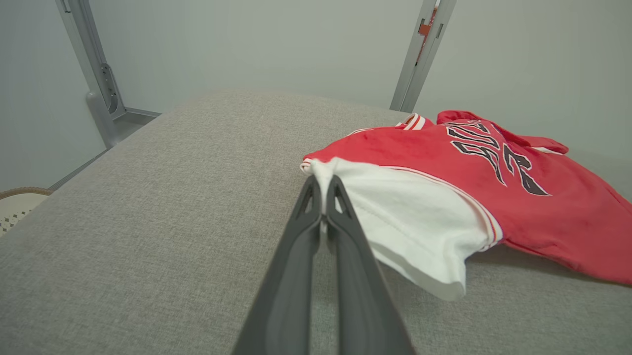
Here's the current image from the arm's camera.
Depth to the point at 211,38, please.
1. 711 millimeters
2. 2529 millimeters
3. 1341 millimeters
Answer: 1.
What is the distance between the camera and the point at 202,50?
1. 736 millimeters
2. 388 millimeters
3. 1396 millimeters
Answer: 1.
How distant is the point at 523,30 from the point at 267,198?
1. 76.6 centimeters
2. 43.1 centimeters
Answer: 1.
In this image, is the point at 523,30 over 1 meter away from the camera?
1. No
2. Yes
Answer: 1.
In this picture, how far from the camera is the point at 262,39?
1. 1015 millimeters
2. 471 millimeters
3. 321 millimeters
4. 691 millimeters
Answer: 4.
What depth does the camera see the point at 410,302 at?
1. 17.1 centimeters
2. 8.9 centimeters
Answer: 1.
